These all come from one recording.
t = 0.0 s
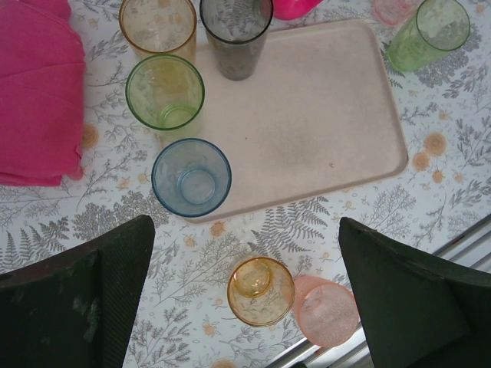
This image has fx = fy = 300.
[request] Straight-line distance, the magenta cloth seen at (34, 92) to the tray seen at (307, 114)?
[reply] roughly 38.0 cm
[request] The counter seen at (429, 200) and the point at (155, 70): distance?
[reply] roughly 46.3 cm
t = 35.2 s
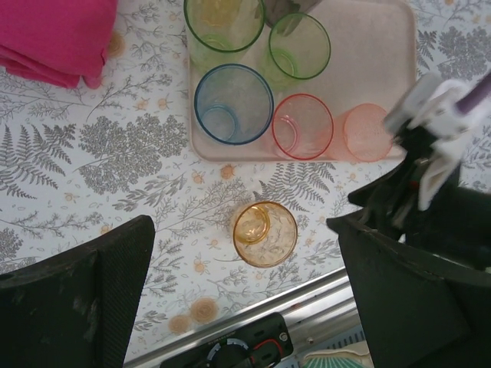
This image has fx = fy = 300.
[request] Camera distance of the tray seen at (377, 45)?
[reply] roughly 49.8 cm
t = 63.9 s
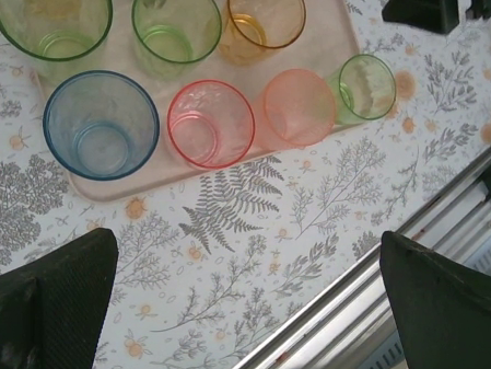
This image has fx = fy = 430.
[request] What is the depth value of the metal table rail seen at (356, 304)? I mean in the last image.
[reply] roughly 53.7 cm
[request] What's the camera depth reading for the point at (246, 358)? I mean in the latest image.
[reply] roughly 48.7 cm
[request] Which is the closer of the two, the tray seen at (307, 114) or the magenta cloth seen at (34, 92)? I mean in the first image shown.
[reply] the magenta cloth
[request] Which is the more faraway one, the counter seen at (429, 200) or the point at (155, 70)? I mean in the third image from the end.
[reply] the counter seen at (429, 200)
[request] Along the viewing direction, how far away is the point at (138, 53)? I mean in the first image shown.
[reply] roughly 32.7 cm
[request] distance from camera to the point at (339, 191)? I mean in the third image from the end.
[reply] roughly 47.7 cm
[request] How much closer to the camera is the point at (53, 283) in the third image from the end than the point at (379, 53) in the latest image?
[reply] 50.2 cm
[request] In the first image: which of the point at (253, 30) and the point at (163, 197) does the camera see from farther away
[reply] the point at (253, 30)
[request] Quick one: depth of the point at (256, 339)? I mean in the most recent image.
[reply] roughly 49.2 cm
